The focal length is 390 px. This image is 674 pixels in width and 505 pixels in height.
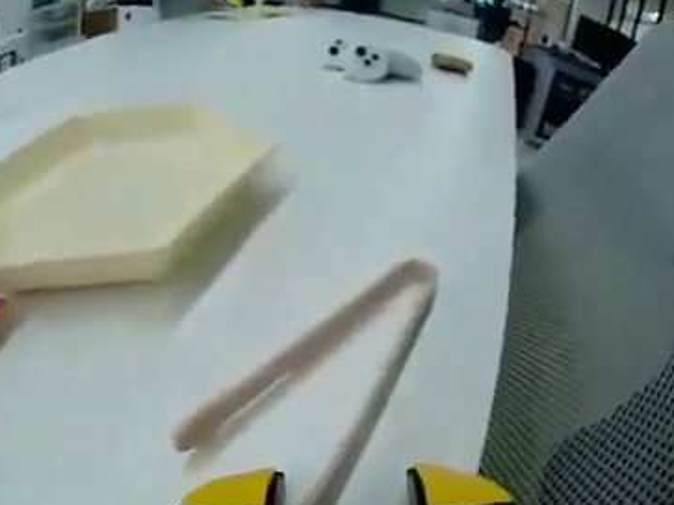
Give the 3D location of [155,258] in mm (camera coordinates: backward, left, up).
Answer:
(-159, 79, -2)

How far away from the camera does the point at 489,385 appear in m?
0.16

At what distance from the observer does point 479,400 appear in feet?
0.49

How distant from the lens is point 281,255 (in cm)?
20.6

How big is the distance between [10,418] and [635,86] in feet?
1.45

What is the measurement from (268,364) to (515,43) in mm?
4640

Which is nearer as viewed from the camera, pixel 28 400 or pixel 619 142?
pixel 28 400

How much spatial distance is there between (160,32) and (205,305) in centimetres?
101.0

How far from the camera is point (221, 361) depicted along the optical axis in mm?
151

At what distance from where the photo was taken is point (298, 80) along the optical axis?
0.48 meters

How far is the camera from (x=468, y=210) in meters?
0.27

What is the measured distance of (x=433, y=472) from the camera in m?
0.10

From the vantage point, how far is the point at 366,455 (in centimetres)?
12.7

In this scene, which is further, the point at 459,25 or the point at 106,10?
the point at 459,25

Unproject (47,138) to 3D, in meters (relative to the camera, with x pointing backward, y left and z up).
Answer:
(-0.242, 0.229, 0.096)

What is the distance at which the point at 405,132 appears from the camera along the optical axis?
37.0 centimetres

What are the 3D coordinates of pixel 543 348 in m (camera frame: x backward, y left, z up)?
(-0.186, -0.110, -0.049)

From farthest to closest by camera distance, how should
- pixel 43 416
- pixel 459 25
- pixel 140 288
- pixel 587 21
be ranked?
pixel 459 25 → pixel 587 21 → pixel 140 288 → pixel 43 416

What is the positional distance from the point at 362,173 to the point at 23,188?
258 mm

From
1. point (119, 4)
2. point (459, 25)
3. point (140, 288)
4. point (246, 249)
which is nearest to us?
point (140, 288)

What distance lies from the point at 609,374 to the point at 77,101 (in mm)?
585

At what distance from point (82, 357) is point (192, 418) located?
61 millimetres

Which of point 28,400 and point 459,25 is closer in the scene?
point 28,400
